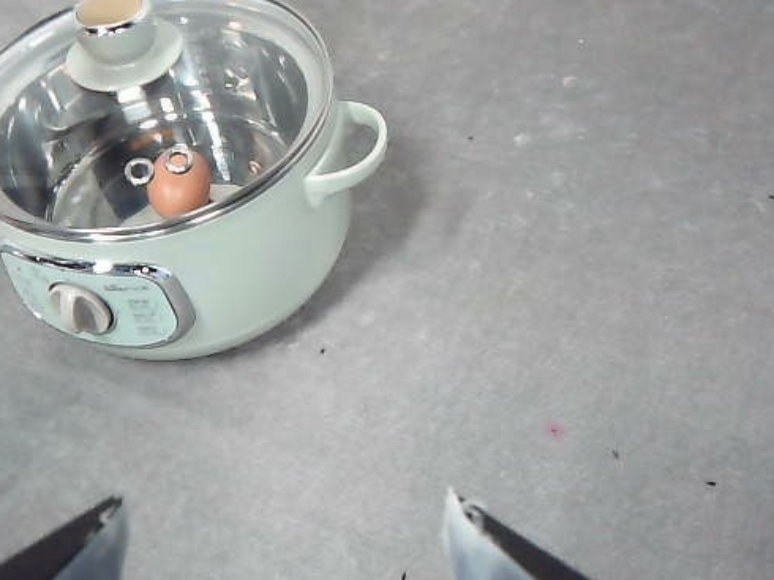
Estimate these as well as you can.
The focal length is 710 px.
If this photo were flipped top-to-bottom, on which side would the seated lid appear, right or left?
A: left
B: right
A
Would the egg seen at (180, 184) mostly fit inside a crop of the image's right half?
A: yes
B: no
B
